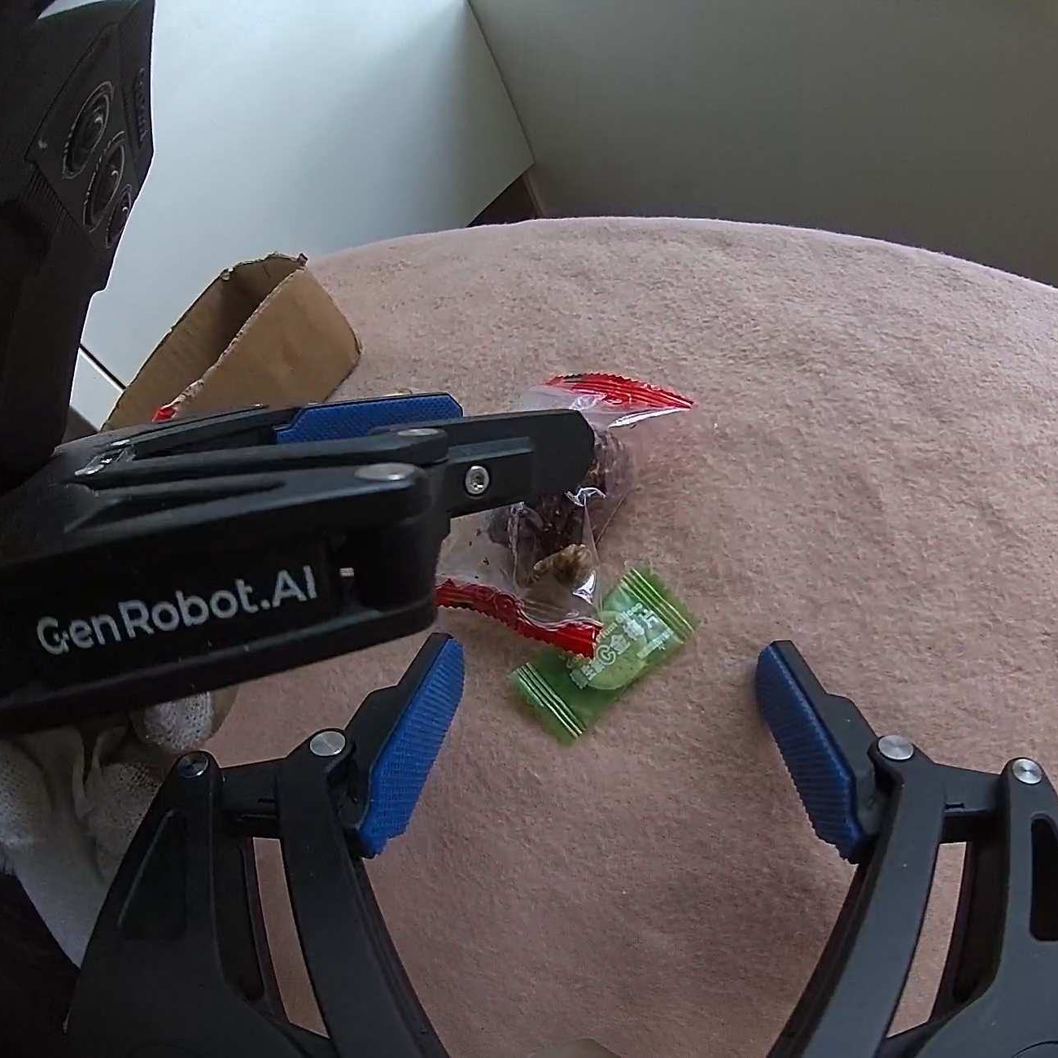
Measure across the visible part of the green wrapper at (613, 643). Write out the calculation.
True size ≈ 4.8 cm
Endpoints: (534, 713), (671, 594)
Apparent size = √((671 - 534)² + (713 - 594)²) = 181 px
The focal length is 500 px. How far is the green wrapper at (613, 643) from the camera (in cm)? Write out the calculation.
Distance = focal length × true size / apparent size = 500 × 4.8 / 181 = 13.3 cm
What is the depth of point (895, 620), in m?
0.11
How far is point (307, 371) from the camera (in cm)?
20.5
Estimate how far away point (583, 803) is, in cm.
11.0
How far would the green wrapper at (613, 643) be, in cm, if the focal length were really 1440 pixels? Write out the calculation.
Distance = focal length × true size / apparent size = 1440 × 4.8 / 181 = 38.2 cm
